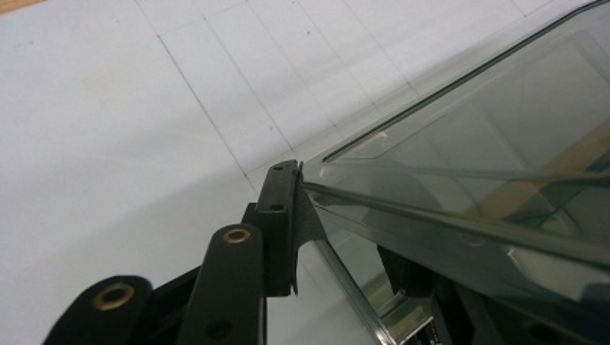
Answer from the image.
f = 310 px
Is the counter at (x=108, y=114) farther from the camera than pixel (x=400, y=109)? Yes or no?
no
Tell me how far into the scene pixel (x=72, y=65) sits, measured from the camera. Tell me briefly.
17.4 centimetres from the camera.
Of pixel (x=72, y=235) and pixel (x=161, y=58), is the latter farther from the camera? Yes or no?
yes
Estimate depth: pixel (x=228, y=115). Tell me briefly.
Roughly 17.8 centimetres from the viewpoint.
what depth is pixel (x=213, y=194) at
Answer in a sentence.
The depth is 16.4 centimetres.
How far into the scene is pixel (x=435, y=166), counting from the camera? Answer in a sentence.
I'd say 18.3 centimetres.
